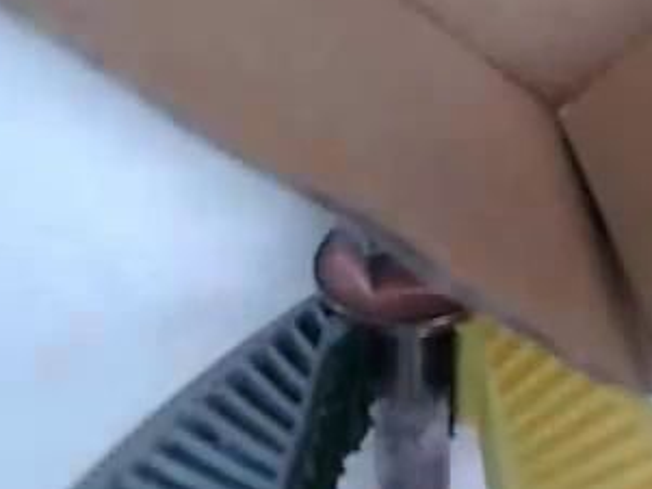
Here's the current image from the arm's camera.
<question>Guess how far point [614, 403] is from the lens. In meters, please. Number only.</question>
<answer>0.100</answer>
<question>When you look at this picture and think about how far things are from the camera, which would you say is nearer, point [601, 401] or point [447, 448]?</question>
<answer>point [601, 401]</answer>
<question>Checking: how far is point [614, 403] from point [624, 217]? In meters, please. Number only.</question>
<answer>0.019</answer>
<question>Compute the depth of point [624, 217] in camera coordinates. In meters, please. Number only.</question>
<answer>0.095</answer>
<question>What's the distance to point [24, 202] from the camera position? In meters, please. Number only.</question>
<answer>0.127</answer>
